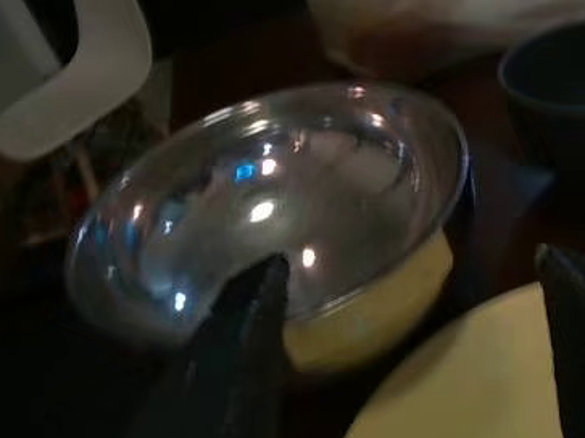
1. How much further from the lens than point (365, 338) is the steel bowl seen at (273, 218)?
About 74 mm.
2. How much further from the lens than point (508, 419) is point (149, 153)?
About 110 mm.
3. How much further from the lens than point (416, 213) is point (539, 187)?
About 55 mm.
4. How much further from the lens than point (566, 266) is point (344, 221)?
About 198 mm.
